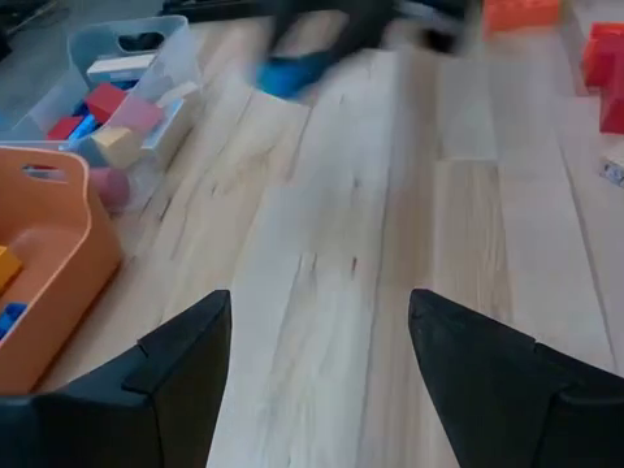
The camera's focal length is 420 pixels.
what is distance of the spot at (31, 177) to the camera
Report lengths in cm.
29.9 centimetres
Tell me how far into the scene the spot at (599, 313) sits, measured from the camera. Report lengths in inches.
9.4 inches
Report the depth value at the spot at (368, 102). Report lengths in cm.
39.8 centimetres
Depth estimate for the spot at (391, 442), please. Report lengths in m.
0.208 metres
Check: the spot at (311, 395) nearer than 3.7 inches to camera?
No
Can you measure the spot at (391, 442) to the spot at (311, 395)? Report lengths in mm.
47 millimetres
